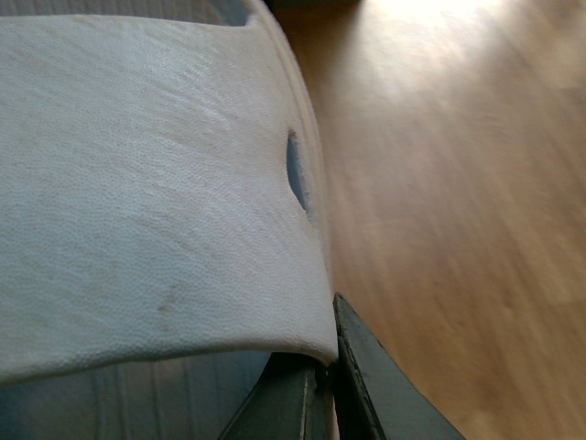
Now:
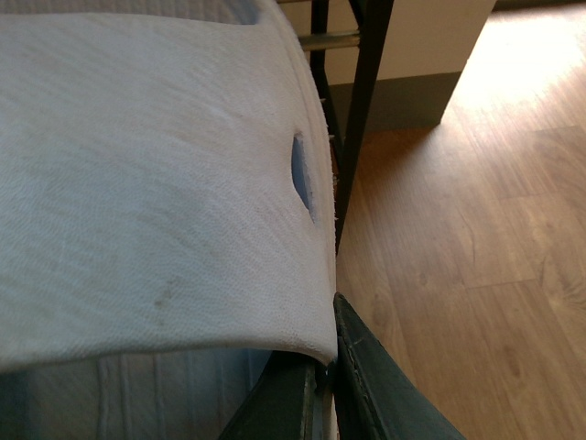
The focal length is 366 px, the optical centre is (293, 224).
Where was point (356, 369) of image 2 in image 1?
on the gripper
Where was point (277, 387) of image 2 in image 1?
on the gripper
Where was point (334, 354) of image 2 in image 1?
on the gripper
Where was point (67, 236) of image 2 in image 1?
moved
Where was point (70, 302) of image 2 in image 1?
moved
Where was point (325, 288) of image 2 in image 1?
on the gripper
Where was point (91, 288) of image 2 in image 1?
moved
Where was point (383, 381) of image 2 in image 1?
on the gripper
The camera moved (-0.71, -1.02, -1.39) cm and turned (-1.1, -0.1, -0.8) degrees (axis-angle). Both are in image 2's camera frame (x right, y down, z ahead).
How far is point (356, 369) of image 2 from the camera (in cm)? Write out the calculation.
Match in image 1: it moves with the camera, so can't triangulate
Depth by eye ~ 6.9 cm
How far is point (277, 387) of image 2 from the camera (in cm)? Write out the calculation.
Match in image 1: it moves with the camera, so can't triangulate
Depth by eye ~ 6.3 cm
